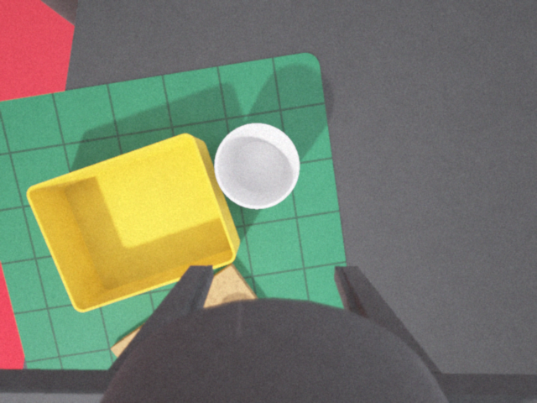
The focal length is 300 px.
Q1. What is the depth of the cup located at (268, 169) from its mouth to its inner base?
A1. 51 mm

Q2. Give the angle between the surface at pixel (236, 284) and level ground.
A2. 0°

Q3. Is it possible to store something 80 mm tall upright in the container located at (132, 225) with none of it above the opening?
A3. No

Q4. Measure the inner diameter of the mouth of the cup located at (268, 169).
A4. 66 mm

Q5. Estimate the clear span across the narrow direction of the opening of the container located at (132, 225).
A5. 114 mm

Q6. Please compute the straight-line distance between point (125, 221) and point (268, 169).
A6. 155 mm

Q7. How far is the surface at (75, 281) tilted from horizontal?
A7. 90°

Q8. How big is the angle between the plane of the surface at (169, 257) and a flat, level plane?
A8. 0°

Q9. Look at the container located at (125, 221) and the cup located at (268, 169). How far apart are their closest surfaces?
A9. 8 mm

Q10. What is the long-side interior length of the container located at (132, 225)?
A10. 148 mm

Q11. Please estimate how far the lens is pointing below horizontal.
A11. 84°

